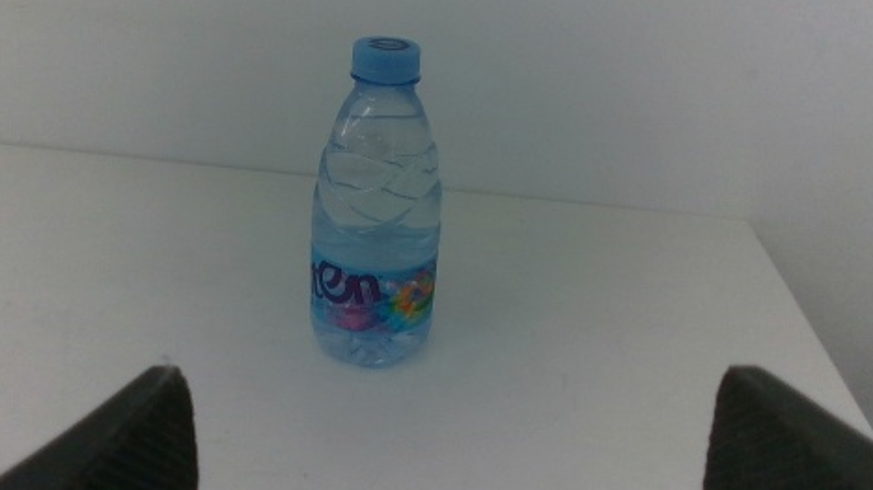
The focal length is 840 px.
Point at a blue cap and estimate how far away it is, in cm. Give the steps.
Position in the image: (385, 56)
Opposite edges: (352, 58), (419, 63)
Size in pixels = sqrt((419 - 352)^2 + (63 - 58)^2) = 67 px
Actual size ≈ 3.1 cm
Depth = focal length * actual size / size in pixels = 840 * 3.1 / 67 = 38.9 cm
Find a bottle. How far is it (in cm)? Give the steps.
Position in the image: (377, 194)
Opposite edges: (369, 366), (384, 38)
Size in pixels = sqrt((384 - 369)^2 + (366 - 38)^2) = 328 px
Actual size ≈ 16.6 cm
Depth = focal length * actual size / size in pixels = 840 * 16.6 / 328 = 42.5 cm
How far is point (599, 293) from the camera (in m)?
0.542
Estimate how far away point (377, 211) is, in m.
0.400
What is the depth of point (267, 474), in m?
0.371
